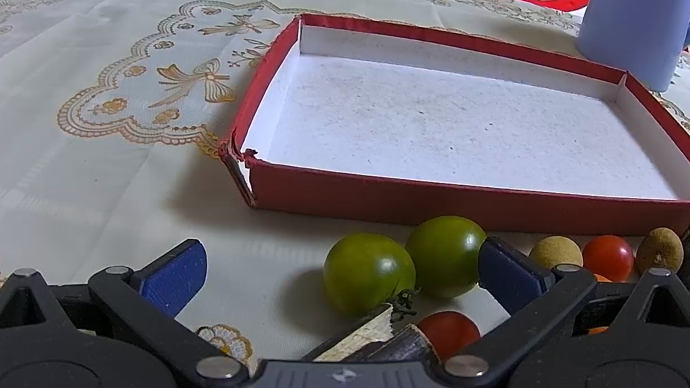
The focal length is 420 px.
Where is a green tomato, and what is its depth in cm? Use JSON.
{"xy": [367, 269], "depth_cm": 14.3}
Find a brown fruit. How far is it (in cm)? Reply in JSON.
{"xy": [659, 248], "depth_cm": 17.1}
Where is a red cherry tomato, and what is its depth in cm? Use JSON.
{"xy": [608, 253], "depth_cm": 16.9}
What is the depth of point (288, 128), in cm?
25.5
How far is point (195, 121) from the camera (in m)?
0.249
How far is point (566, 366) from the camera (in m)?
0.055
